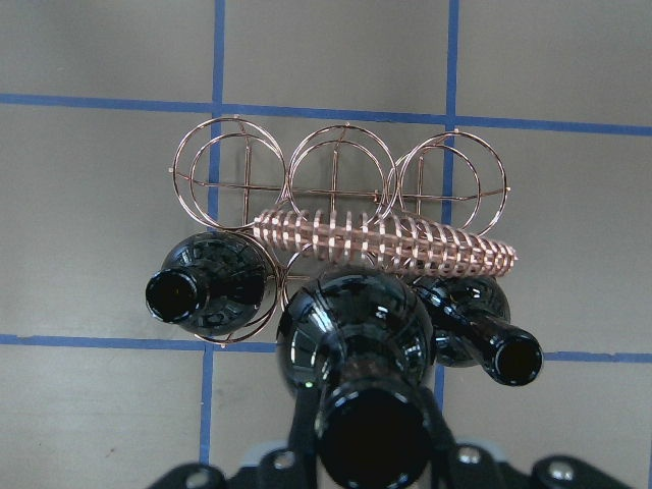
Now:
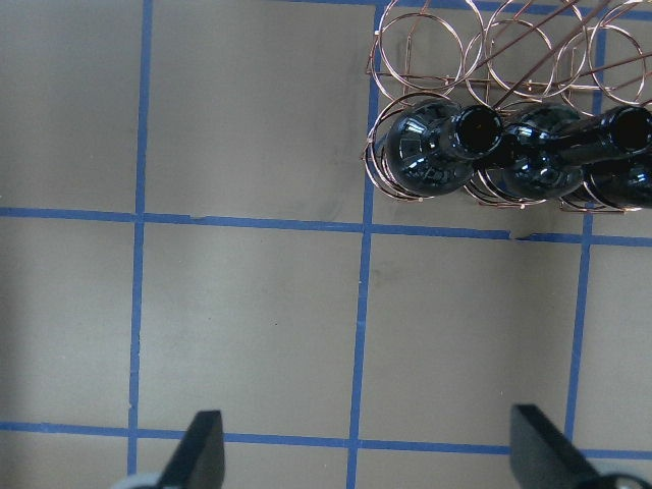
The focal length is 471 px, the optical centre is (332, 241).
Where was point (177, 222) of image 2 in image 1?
[3, 342]
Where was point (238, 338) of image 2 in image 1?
[72, 465]
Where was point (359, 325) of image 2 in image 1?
[202, 449]
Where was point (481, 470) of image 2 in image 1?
out of view
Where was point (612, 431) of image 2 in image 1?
out of view
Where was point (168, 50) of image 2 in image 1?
out of view
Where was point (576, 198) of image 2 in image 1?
hidden
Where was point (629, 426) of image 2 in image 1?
out of view
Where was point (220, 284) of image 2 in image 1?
[51, 408]
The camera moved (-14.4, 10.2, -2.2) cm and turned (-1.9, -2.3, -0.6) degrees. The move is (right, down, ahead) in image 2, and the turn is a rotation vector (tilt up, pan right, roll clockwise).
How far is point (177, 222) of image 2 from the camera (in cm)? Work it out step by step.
In image 1: (3, 342)
Lens distortion: small
With the camera's turn undone = (3, 342) rotated by (1.9, 2.3, 0.6) degrees = (31, 320)
Disparity in x = 31 - 177 = -146 px
Pixels from centre = 31 - 332 = -301 px
Depth = (focal length * move right - pixels from centre * move ahead) / disparity = (471 * (-14.4) - (-301) * (-2.2)) / (-146) = (-6782.4 - 662.2) / (-146) = -7444.6 / (-146) = 51.0 cm
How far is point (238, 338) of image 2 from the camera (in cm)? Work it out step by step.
In image 1: (72, 465)
Lens distortion: small
With the camera's turn undone = (72, 465) rotated by (1.9, 2.3, 0.6) degrees = (98, 439)
Disparity in x = 98 - 238 = -140 px
Pixels from centre = 98 - 332 = -234 px
Depth = (focal length * move right - pixels from centre * move ahead) / disparity = (471 * (-14.4) - (-234) * (-2.2)) / (-140) = (-6782.4 - 514.8) / (-140) = -7297.2 / (-140) = 52.1 cm
